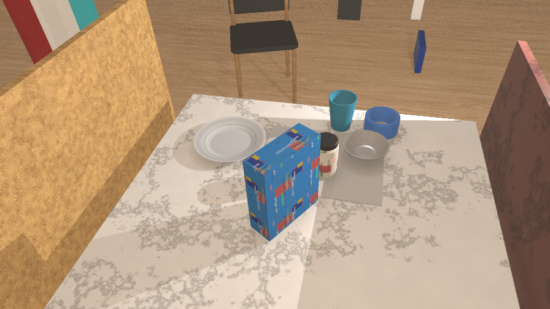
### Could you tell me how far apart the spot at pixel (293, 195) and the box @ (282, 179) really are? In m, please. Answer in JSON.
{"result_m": 0.08}

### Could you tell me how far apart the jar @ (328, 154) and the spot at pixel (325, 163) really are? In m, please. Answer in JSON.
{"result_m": 0.03}

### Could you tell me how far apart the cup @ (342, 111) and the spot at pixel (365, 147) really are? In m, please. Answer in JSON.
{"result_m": 0.12}

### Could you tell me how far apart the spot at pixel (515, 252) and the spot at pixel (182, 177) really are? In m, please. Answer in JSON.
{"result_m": 0.80}

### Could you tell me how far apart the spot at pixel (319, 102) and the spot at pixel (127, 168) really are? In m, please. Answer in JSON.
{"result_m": 1.89}

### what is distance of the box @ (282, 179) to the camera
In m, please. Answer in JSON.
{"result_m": 0.79}

